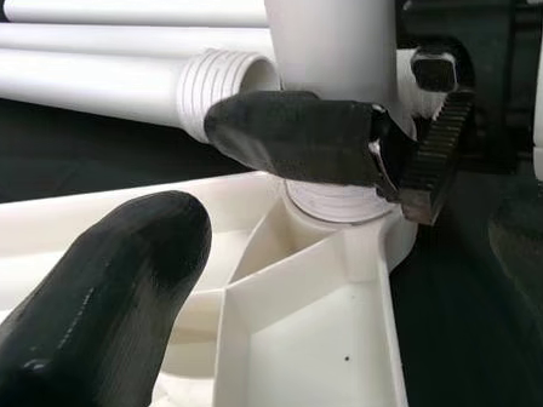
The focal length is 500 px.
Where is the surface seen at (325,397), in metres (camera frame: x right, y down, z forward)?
(0.018, 0.065, 0.167)

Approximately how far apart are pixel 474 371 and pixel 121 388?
0.451 ft

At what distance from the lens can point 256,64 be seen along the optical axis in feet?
0.717

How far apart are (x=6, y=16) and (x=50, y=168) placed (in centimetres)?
23.8

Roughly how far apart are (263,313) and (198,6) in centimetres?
23.1

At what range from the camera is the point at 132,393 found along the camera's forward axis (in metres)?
0.069

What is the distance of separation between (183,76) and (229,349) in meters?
0.139

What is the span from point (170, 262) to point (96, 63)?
0.818ft

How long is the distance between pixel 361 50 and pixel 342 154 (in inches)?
1.60

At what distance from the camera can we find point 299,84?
156 mm

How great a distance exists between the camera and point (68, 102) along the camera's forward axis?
305 millimetres

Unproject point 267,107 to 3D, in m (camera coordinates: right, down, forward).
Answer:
(-0.001, -0.028, 0.140)

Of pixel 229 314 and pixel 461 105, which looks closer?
pixel 461 105

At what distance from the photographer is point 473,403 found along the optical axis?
158 mm

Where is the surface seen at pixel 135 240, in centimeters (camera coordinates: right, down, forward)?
(-2.0, 0.5, 7.5)

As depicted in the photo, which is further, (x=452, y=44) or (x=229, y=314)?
(x=229, y=314)

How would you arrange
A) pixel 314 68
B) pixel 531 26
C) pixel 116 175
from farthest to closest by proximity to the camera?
pixel 116 175 > pixel 314 68 > pixel 531 26

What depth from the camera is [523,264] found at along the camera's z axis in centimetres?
8.7

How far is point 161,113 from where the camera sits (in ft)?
0.862

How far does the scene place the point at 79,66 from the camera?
0.301 m

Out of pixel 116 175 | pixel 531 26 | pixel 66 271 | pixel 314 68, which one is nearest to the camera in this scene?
pixel 66 271

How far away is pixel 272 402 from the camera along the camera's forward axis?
0.557 feet

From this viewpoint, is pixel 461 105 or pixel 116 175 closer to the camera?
pixel 461 105
